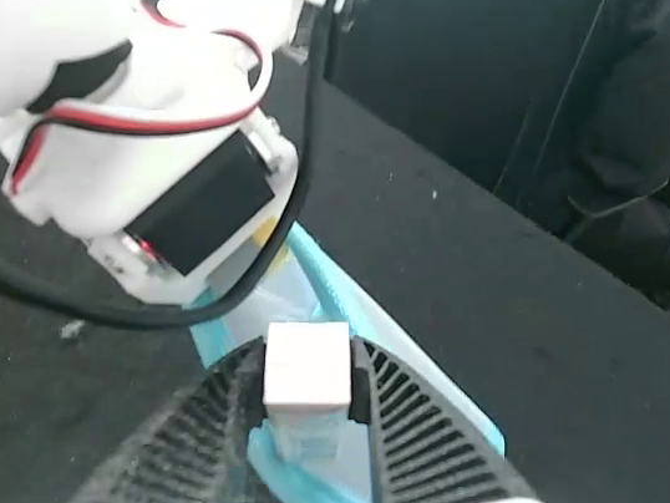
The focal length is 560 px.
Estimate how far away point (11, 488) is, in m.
0.239
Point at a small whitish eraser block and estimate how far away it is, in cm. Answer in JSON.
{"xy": [308, 355], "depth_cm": 12.2}
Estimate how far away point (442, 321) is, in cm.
35.9
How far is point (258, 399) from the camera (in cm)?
12.0
